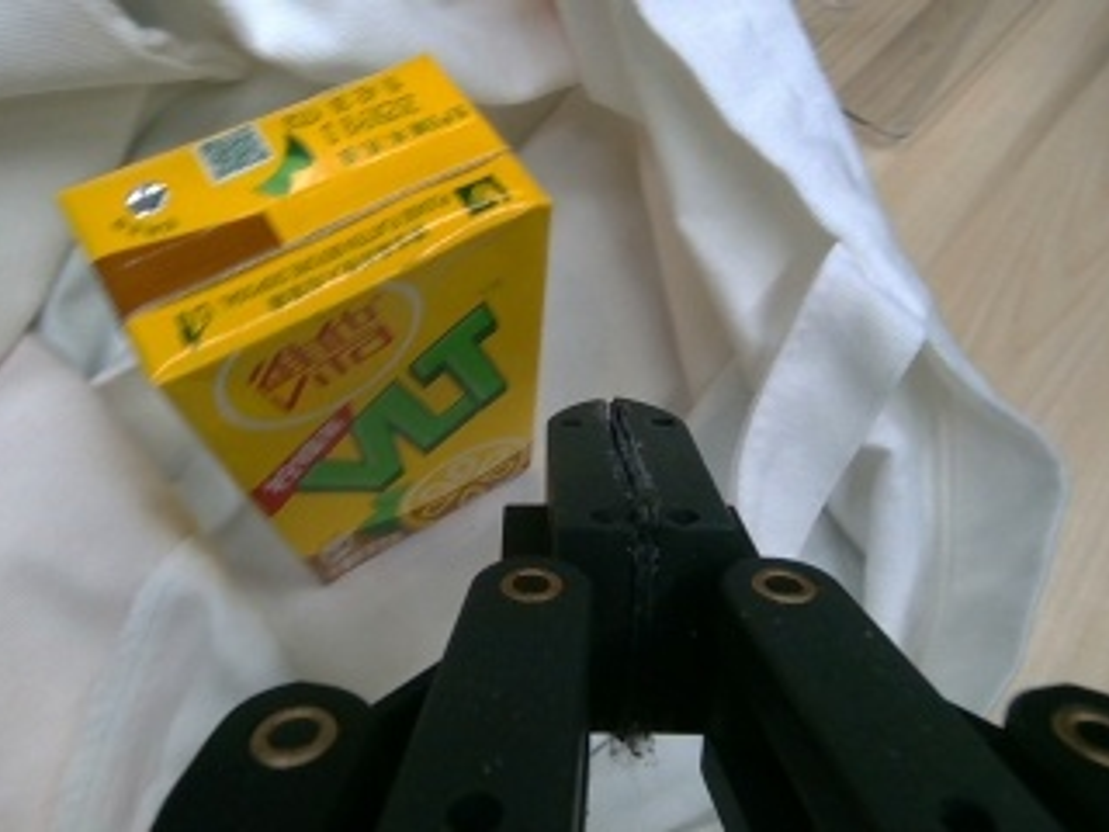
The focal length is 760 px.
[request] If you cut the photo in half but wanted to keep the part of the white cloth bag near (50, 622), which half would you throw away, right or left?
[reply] right
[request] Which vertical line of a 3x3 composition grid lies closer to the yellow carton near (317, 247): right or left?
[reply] left
